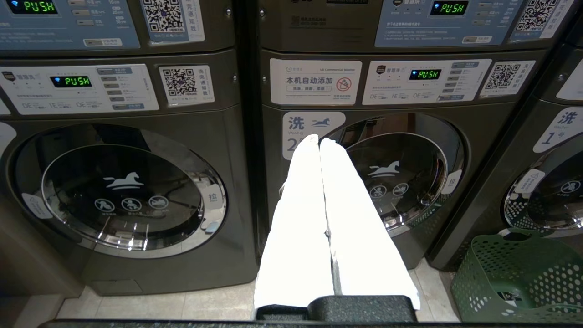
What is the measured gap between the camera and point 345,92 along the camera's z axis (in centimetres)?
67.5

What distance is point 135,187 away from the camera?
0.839 metres

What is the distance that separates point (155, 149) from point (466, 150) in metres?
0.863

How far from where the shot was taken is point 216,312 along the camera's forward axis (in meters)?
1.208

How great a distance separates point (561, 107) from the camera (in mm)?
760

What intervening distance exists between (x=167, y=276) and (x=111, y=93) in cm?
80.2

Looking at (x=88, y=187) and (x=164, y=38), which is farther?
(x=88, y=187)

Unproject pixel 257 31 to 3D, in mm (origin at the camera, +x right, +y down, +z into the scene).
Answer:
(-70, -277, 602)

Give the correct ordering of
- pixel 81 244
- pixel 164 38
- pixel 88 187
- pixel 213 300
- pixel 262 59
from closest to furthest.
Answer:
1. pixel 164 38
2. pixel 262 59
3. pixel 88 187
4. pixel 81 244
5. pixel 213 300

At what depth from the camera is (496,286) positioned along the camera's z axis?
1316 millimetres

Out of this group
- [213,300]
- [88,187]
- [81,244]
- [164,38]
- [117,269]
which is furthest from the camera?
[213,300]

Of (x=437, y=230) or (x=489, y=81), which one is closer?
(x=489, y=81)

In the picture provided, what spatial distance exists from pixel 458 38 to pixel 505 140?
441 millimetres

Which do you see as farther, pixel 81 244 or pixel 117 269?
pixel 117 269

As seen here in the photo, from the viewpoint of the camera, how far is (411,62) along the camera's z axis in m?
0.636

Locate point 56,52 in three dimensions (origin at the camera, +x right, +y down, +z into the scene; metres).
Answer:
(-0.444, -0.216, 0.555)

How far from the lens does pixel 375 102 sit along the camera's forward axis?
2.299 ft

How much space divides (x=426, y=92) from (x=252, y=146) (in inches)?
18.57

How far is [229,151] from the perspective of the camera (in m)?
0.795

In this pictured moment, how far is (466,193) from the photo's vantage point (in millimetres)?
1058

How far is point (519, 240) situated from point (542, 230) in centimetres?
8.6

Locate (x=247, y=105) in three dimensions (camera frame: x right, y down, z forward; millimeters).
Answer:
(-112, -156, 747)

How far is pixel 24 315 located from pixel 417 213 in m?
1.548
